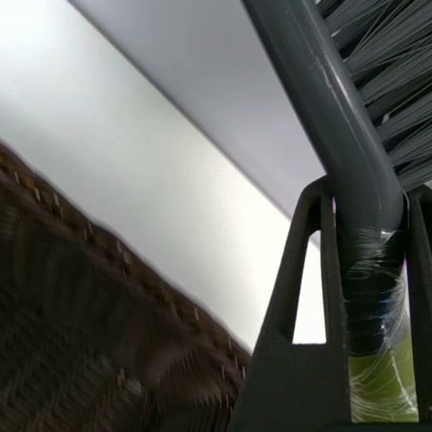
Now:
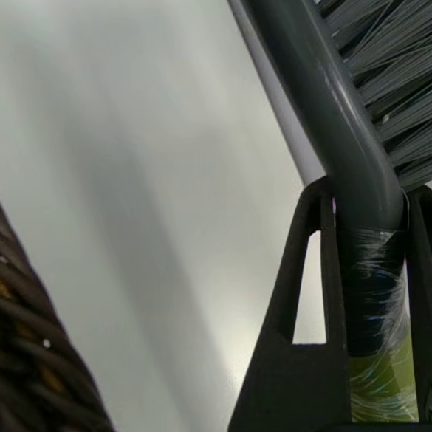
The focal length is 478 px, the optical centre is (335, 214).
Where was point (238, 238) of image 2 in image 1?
[130, 151]
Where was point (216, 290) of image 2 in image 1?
[125, 184]
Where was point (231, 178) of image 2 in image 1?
[112, 118]
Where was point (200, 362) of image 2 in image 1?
[129, 225]
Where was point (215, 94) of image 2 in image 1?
[81, 71]
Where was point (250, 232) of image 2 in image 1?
[138, 146]
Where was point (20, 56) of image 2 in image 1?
out of view
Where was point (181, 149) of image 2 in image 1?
[70, 110]
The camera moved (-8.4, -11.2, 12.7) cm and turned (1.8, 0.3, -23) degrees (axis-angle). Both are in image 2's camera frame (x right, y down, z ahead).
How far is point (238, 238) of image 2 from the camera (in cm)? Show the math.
Match in image 1: (130, 151)
Lens distortion: small
Without the rotation = (130, 151) rotated by (-1.8, -0.3, 23) degrees = (166, 91)
Disparity in y = 91 - 238 = -147 px
Pixels from centre = 91 - 214 = -123 px
Depth = (focal length * move down - pixels from centre * move ahead) / disparity = (478 * (-11.2) - (-123) * 12.7) / (-147) = (-5353.6 - (-1562.1)) / (-147) = -3791.5 / (-147) = 25.8 cm
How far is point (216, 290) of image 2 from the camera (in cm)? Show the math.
Match in image 1: (125, 184)
Lens distortion: small
Without the rotation = (125, 184) rotated by (-1.8, -0.3, 23) degrees = (148, 119)
Disparity in y = 119 - 290 = -171 px
Pixels from centre = 119 - 214 = -95 px
Depth = (focal length * move down - pixels from centre * move ahead) / disparity = (478 * (-11.2) - (-95) * 12.7) / (-171) = (-5353.6 - (-1206.5)) / (-171) = -4147.1 / (-171) = 24.3 cm
